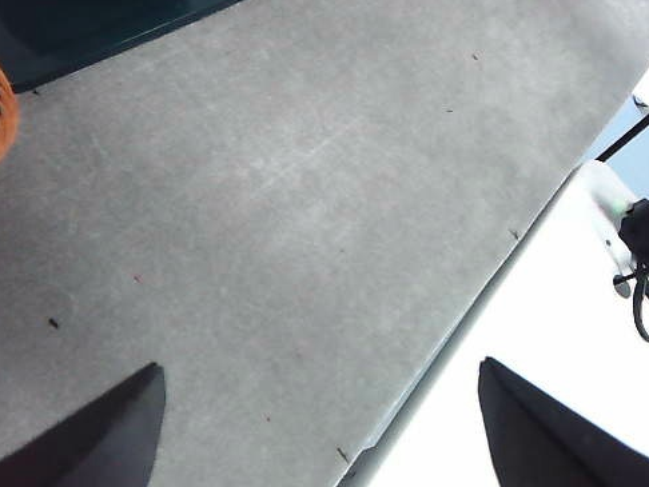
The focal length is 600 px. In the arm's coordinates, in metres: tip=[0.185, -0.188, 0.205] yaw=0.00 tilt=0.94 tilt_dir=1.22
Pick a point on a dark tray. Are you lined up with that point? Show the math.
Dark tray: pixel (44, 16)
Going straight down, the gripper lands at: (149, 482)
Error right in the image ≈ -0.090 m
Error up in the image ≈ 0.228 m
Image right, in the arm's axes = (cos(yaw), sin(yaw)) = (cos(0.00), sin(0.00)) = (1.000, 0.000)
Image up, in the arm's axes = (-sin(yaw), cos(yaw)) = (0.000, 1.000)
Move = error right × image right + error up × image up = -0.090 × (1.000, 0.000) + 0.228 × (0.000, 1.000) = (-0.090, 0.228) m
Target = tip + move = (0.185, -0.188) + (-0.090, 0.228) = (0.095, 0.040) m
Distance to move = √((-0.090)² + 0.228²) = 0.245 m
Lined up (within 0.02 m)? 0.245 ≥ 0.02, so no
